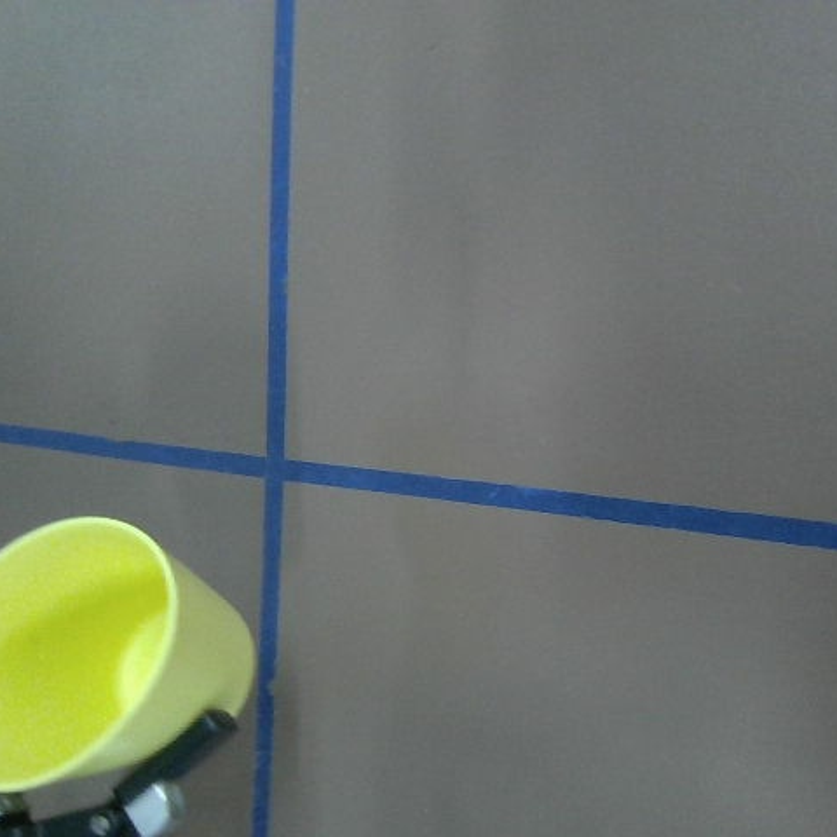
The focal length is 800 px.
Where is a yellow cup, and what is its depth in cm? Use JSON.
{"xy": [100, 646], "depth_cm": 29.5}
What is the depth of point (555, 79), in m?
0.32
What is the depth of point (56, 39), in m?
0.41
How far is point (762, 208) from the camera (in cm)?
29.9
